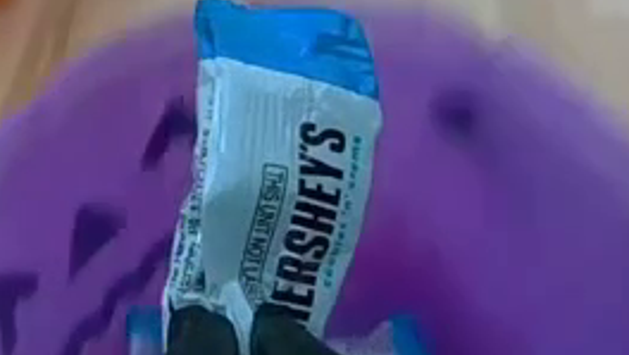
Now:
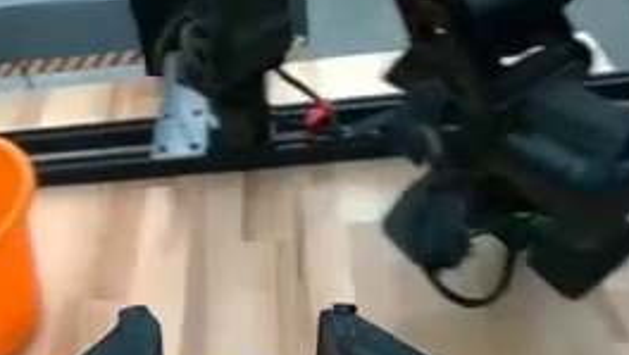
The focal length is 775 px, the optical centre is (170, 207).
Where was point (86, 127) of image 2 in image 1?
out of view
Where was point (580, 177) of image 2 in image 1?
out of view
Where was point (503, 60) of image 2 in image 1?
out of view
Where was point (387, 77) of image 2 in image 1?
out of view
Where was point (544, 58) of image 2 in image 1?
out of view
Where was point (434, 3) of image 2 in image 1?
out of view
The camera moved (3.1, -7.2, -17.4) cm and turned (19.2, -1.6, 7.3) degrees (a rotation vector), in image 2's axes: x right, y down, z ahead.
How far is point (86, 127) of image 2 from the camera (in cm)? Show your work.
Same point in image 1: out of view, so can't triangulate
Depth by eye ≈ 79.9 cm
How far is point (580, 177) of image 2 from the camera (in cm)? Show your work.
Same point in image 1: out of view, so can't triangulate
Depth by eye ≈ 38.7 cm
